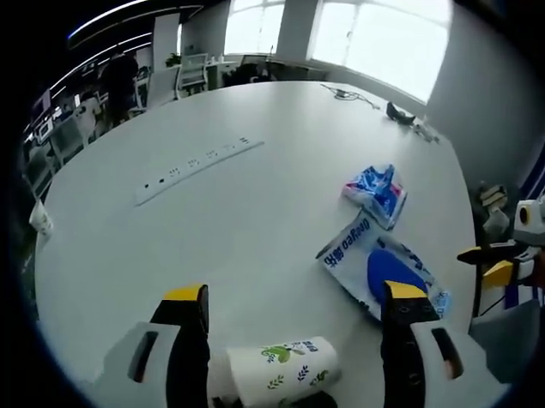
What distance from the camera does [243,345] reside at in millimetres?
142

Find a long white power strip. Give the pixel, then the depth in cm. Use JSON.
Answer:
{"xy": [196, 161], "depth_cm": 33.4}

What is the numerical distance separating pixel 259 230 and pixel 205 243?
0.07 metres

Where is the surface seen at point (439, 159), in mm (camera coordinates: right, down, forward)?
(701, -200, 513)

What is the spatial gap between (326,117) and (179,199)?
523 mm

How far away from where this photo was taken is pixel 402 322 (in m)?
0.05

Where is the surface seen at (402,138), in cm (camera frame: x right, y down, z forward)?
(51.4, -27.3, 56.2)

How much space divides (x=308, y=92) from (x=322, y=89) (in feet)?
0.64

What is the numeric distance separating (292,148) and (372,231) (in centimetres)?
24.5

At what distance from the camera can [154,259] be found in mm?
196

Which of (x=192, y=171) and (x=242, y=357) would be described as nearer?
(x=242, y=357)

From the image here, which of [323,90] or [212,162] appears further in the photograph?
[323,90]

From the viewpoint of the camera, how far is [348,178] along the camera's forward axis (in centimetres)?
33.0

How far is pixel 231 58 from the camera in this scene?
261.4 cm

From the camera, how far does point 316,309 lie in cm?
17.1

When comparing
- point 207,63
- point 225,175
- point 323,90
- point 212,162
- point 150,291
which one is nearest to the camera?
point 150,291

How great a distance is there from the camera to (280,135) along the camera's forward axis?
42.5cm

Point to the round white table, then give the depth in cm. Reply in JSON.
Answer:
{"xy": [255, 213], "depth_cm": 25.8}

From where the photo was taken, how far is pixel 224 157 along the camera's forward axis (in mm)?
345
